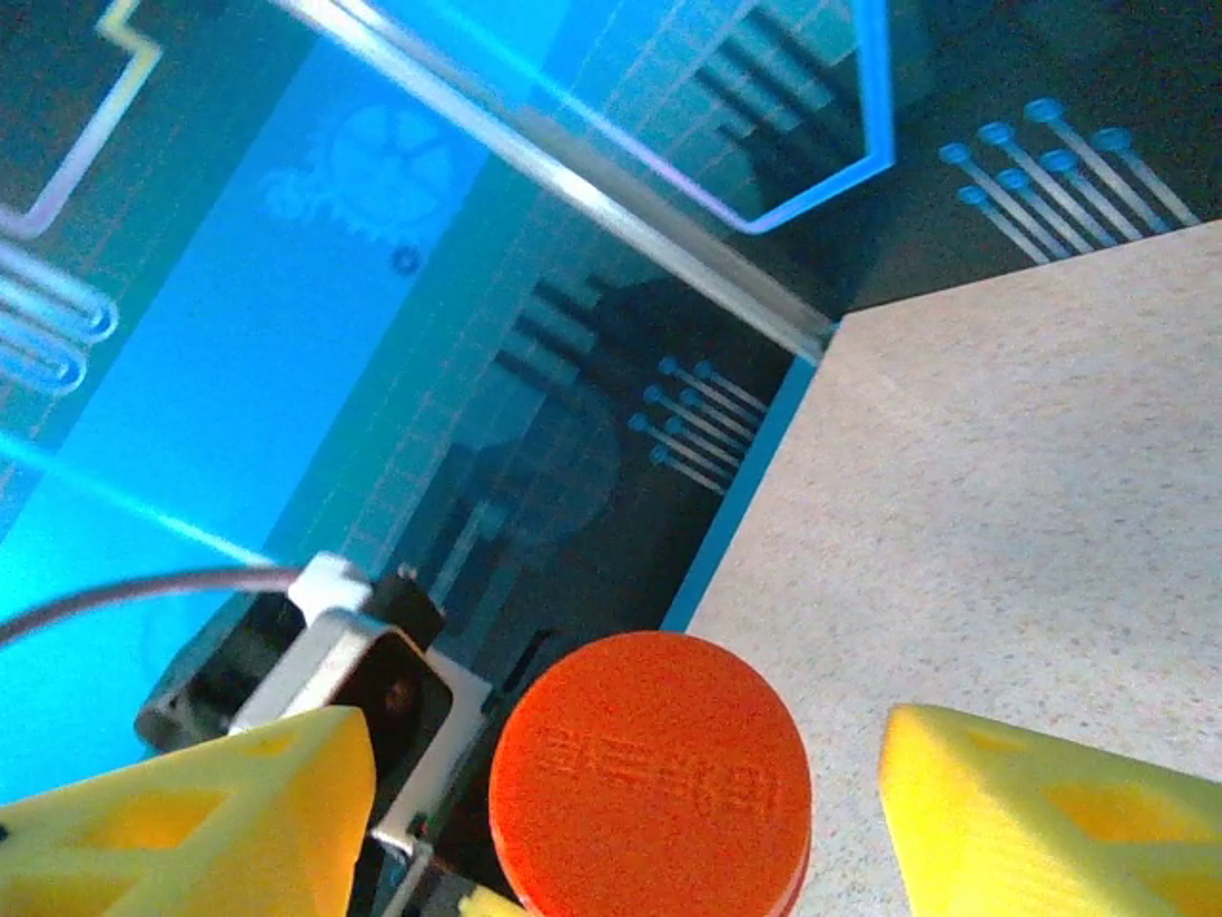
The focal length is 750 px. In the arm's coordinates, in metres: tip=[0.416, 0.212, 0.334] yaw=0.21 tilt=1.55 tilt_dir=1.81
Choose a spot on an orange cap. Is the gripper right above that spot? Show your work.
Orange cap: pixel (650, 774)
Where the gripper would land: (819, 841)
Error right in the picture ≈ -0.014 m
Error up in the picture ≈ 0.012 m
Picture right, in the arm's axes = (cos(yaw), sin(yaw)) = (cos(0.21), sin(0.21)) = (0.978, 0.208)
Picture up, in the arm's axes = (-sin(yaw), cos(yaw)) = (-0.208, 0.978)
Move = error right × picture right + error up × picture up = -0.014 × (0.978, 0.208) + 0.012 × (-0.208, 0.978) = (-0.016, 0.009) m
Goal = tip + move = (0.416, 0.212) + (-0.016, 0.009) = (0.400, 0.221) m
Length of the move = √((-0.016)² + 0.009²) = 0.018 m
Lined up (within 0.02 m)? 0.018 < 0.02, so yes
